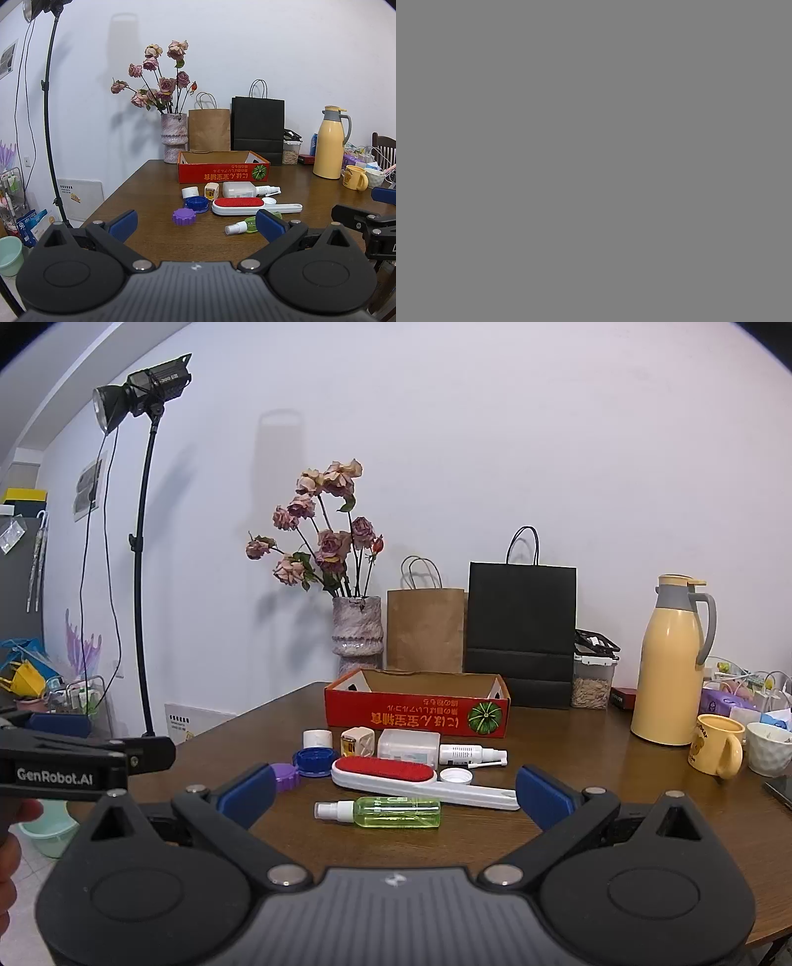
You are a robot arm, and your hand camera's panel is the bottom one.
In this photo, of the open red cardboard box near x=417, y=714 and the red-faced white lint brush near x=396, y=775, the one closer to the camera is the red-faced white lint brush.
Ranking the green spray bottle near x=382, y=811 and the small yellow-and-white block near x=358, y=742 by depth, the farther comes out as the small yellow-and-white block.
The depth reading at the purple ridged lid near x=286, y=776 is 431 millimetres.
